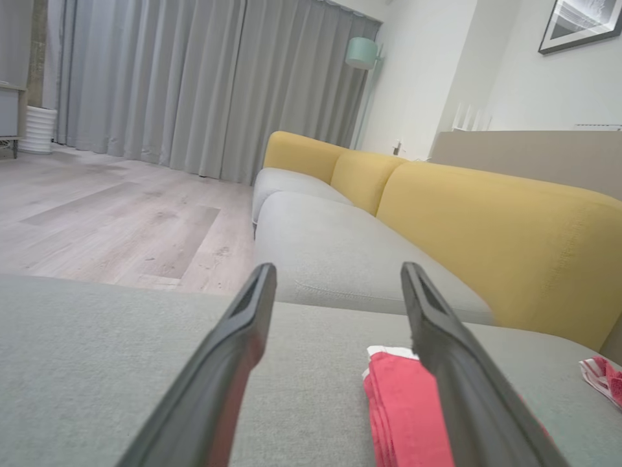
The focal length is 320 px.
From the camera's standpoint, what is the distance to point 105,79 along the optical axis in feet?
10.413

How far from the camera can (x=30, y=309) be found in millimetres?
328

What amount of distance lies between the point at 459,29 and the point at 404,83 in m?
0.663

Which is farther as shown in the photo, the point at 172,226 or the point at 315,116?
the point at 315,116

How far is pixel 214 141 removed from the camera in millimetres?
3463

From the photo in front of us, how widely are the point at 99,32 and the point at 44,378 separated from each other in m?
3.860

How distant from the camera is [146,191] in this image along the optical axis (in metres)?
2.341

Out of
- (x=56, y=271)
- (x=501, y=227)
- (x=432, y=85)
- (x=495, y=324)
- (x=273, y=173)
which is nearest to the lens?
(x=495, y=324)

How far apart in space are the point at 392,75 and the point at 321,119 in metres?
1.022

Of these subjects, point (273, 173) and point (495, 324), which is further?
point (273, 173)

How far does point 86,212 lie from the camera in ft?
5.421

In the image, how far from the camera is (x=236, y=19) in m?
3.216

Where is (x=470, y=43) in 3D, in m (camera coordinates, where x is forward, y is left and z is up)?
(1.736, -0.898, 1.075)

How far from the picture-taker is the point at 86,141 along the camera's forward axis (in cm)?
327.1

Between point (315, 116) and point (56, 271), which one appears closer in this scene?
point (56, 271)

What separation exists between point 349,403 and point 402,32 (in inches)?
125.68

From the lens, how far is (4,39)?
7.879 ft

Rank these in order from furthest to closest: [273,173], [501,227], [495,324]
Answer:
[273,173] > [501,227] > [495,324]

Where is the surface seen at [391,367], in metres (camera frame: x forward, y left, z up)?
(0.273, -0.071, -0.120)

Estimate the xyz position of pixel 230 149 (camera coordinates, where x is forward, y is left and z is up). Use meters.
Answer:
(3.531, 0.863, 0.902)

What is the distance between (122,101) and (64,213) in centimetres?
216.0

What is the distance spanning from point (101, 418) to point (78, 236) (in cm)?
141.6

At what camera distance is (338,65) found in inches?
136.78
